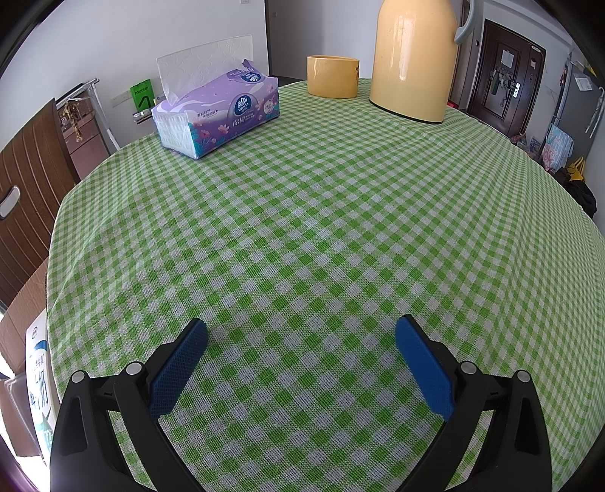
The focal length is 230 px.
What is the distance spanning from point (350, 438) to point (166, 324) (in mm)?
110

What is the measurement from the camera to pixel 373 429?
3.12 inches

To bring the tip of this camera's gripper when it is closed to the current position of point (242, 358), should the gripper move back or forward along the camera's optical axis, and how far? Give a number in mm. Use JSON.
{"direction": "back", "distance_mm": 29}

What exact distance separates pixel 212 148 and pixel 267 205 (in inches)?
4.28

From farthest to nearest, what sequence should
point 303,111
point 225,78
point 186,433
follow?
point 303,111
point 225,78
point 186,433

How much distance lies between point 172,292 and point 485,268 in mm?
208

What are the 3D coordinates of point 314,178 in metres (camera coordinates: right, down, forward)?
(0.012, -0.061, 0.181)

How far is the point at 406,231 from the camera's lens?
0.148 m

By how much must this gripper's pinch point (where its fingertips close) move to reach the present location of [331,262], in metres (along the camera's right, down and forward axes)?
(0.019, -0.030, 0.003)

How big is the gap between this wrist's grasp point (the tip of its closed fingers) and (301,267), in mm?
27

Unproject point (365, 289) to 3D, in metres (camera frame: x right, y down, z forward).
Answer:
(0.036, 0.020, 0.123)

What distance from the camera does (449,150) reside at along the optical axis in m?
0.227

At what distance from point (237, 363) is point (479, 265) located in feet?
0.544

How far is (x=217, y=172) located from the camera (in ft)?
0.622

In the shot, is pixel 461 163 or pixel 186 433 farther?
pixel 461 163

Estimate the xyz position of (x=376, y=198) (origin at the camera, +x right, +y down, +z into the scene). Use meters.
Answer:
(0.058, -0.041, 0.166)

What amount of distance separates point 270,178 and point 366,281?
11.2 centimetres

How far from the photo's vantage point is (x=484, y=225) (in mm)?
152

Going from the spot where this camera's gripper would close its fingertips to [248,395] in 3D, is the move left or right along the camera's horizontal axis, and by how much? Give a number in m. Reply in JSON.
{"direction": "left", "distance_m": 0.023}

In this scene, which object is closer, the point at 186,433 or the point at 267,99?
the point at 186,433

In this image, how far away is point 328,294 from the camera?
0.122m

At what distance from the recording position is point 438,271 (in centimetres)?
12.8

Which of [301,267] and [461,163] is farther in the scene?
[461,163]

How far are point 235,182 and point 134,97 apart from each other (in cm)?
107.8

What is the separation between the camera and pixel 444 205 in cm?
16.5

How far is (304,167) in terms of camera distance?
0.190 m

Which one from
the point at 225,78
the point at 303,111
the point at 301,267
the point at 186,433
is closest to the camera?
the point at 186,433
